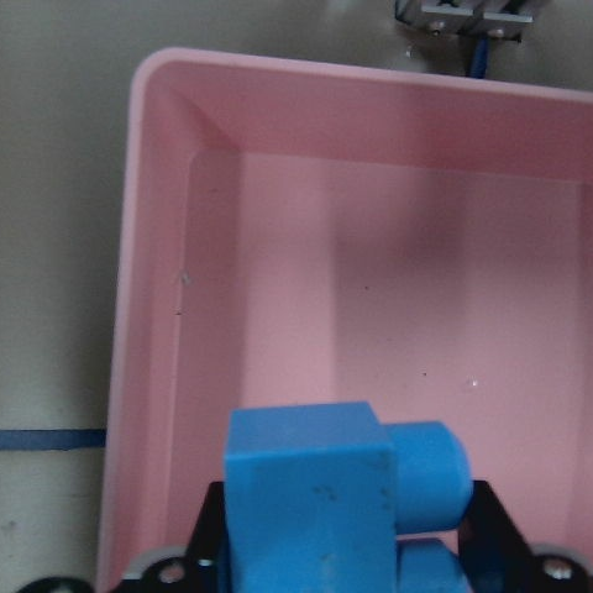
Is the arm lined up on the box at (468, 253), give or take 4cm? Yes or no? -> no
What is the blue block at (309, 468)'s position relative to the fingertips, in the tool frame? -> left: 1.3cm, then up: 1.9cm, then back: 2.0cm
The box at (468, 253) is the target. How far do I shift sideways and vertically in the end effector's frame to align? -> right: 7.0cm, then up: 6.5cm
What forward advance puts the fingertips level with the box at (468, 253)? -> roughly 15.1cm
